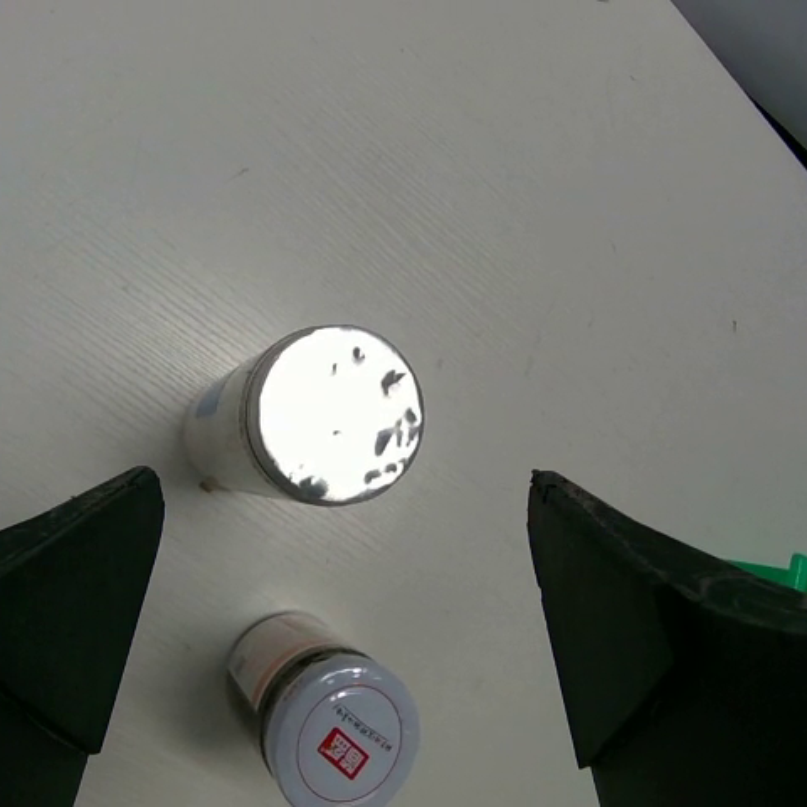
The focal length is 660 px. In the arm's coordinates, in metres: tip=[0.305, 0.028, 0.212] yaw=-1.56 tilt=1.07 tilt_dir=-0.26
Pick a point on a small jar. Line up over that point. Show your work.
Small jar: pixel (338, 718)
Going straight down, the gripper lands at: (265, 486)
Offset right in the picture ~ 0.046 m
Offset up in the picture ~ -0.089 m
Picture right, in the arm's axes = (cos(yaw), sin(yaw)) = (cos(-1.56), sin(-1.56)) = (0.011, -1.000)
Picture up, in the arm's axes = (-sin(yaw), cos(yaw)) = (1.000, 0.011)
Move = offset right * picture right + offset up * picture up = 0.046 * (0.011, -1.000) + (-0.089) * (1.000, 0.011) = (-0.088, -0.047) m
New position = tip + move = (0.305, 0.028) + (-0.088, -0.047) = (0.217, -0.019) m
Distance to move = sqrt((-0.088)**2 + (-0.047)**2) = 0.100 m
Lined up before the move (within 0.02 m)? 0.100 >= 0.02, so no
